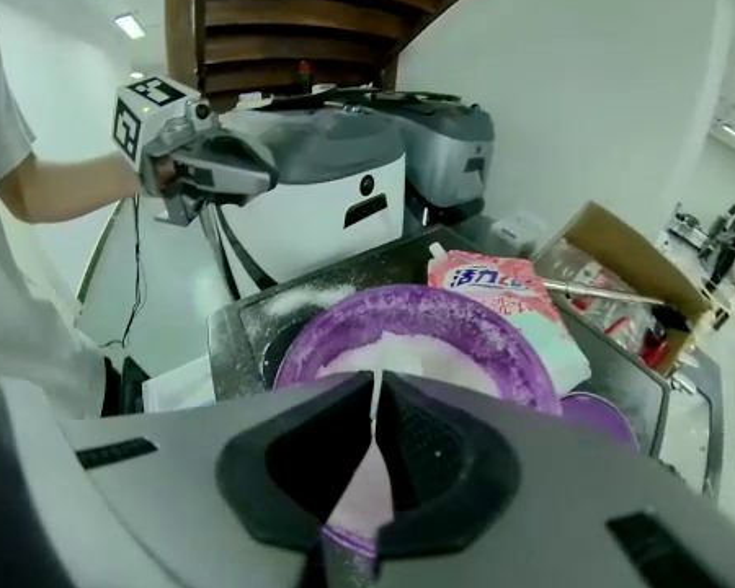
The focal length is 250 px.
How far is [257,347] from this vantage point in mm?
328

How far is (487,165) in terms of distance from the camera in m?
1.00

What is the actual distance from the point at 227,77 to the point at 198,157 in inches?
61.13

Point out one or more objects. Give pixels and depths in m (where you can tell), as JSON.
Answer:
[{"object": "tub", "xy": [467, 322], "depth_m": 0.188}, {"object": "thin white handle", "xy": [376, 399]}]

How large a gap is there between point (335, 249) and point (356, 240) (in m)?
0.07

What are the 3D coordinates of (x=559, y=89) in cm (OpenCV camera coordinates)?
(85.2, -85.9, 66.9)

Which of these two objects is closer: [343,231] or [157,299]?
[343,231]

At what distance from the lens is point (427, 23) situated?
892 mm

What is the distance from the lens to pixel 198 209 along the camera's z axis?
0.26 m

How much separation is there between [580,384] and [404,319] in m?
0.30

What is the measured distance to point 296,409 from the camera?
70 millimetres

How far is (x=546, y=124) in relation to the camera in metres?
0.81

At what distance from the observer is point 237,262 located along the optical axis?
2.104 ft

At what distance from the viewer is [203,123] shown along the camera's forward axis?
0.20m

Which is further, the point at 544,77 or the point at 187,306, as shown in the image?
the point at 187,306

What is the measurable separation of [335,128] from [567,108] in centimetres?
108.6

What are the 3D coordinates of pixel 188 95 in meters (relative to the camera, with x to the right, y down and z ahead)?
(-0.202, -0.208, 0.182)

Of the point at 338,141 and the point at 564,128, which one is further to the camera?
the point at 564,128
